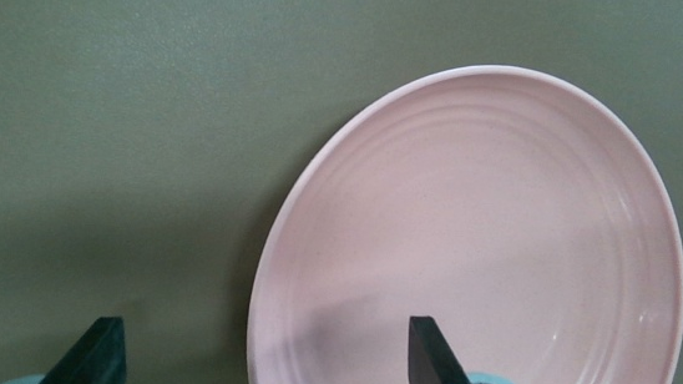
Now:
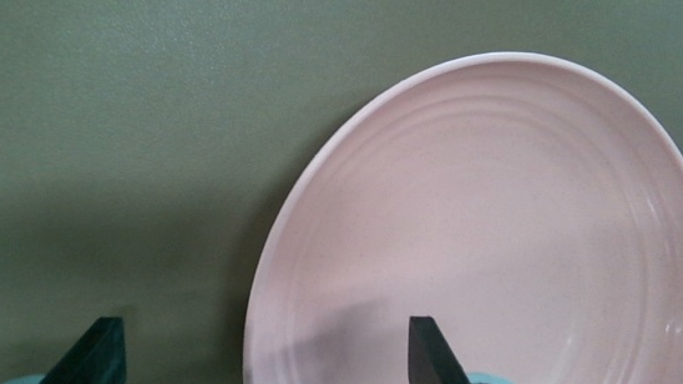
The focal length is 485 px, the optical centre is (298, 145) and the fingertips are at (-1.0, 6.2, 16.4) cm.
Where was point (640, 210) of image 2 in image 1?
[614, 209]
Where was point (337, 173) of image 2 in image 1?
[331, 177]
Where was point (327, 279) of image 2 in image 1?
[323, 275]
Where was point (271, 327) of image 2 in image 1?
[272, 322]
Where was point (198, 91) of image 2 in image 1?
[205, 103]
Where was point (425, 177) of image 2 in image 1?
[414, 180]
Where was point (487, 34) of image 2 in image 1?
[471, 47]
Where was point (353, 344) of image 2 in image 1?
[349, 336]
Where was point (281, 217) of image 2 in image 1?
[280, 217]
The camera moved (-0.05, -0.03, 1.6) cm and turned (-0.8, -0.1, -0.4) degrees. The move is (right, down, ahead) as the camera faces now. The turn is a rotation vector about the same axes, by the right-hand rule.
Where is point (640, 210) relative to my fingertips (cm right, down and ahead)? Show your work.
Match in image 1: (614, 209)
Lens distortion: small
Corrected for the turn = (614, 209) rotated by (0.8, 0.1, 0.4) degrees = (614, 204)
Disparity in x = 614 - 640 = -26 px
Pixels from centre = 614 - 298 = 316 px
Depth = (focal length * move right - pixels from centre * move ahead) / disparity = (485 * (-0.05) - 316 * 1.6) / (-26) = (-24.25 - 505.6) / (-26) = -529.85 / (-26) = 20.4 cm
Right of the camera ~ 14.6 cm
Down from the camera ~ 2.8 cm
From the fingertips = (right, down, depth) - fingertips = (14.6, 2.8, 20.4) - (-1.0, 6.2, 16.4) = (15.6, -3.4, 4.0) cm
Between the fingers? no
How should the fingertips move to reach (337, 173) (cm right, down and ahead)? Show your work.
Match in image 1: (331, 177)
Lens distortion: small
Corrected for the turn = (331, 177) rotated by (0.8, 0.1, 0.4) degrees = (332, 170)
Disparity in x = 332 - 337 = -5 px, too small to triangulate
Depth ~ 16.9 cm
Right of the camera = (x - centre x) * depth / focal length = (337 - 298) * 16.9 / 485 = 1.4 cm
Down from the camera = (y - centre y) * depth / focal length = (173 - 145) * 16.9 / 485 = 1.0 cm
From the fingertips = (right, down, depth) - fingertips = (1.4, 1.0, 16.9) - (-1.0, 6.2, 16.4) = (2.4, -5.2, 0.5) cm
Between the fingers? no
